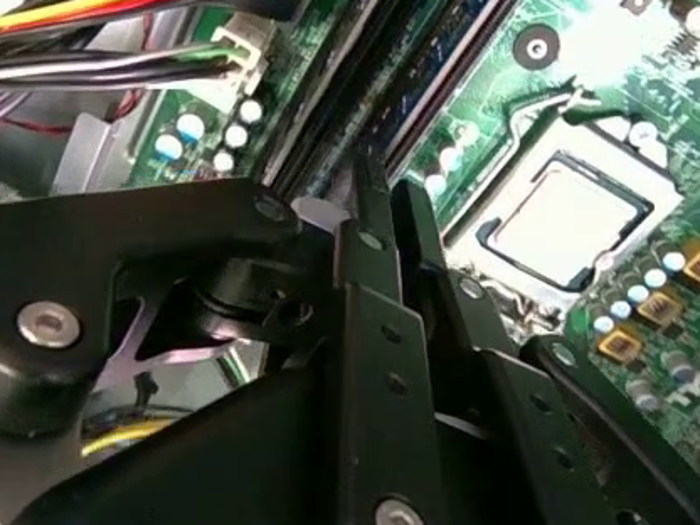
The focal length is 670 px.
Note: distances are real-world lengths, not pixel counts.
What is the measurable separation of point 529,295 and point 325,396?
0.463 ft

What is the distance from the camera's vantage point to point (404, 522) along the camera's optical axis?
0.217ft

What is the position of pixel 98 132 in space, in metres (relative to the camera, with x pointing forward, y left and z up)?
(0.202, 0.078, 0.040)

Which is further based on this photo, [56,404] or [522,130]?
[522,130]

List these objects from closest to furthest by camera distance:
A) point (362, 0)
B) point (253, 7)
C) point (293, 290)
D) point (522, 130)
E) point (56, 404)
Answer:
point (56, 404), point (293, 290), point (253, 7), point (362, 0), point (522, 130)

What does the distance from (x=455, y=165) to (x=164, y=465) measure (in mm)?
142

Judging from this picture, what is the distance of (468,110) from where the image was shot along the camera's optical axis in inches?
7.29

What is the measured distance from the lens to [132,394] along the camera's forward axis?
10.82 inches

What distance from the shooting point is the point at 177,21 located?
0.580 ft

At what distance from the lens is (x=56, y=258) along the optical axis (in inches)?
3.21

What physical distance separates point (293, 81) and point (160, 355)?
9.8 centimetres

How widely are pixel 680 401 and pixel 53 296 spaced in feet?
0.75

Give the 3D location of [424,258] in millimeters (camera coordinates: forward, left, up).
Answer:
(137, -15, 1)

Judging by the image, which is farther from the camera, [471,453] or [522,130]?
[522,130]

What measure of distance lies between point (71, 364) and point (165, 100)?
0.14 m

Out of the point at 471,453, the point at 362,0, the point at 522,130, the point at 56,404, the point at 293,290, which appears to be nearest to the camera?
the point at 56,404

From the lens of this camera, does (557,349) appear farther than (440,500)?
Yes

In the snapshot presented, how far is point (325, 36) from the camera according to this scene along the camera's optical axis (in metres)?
0.17

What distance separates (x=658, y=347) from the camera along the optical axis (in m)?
0.23

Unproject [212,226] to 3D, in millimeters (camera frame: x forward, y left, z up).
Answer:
(104, 22, 6)

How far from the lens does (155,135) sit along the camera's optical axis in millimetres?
197

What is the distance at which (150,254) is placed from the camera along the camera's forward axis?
0.302 feet

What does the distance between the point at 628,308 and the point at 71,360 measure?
0.599ft
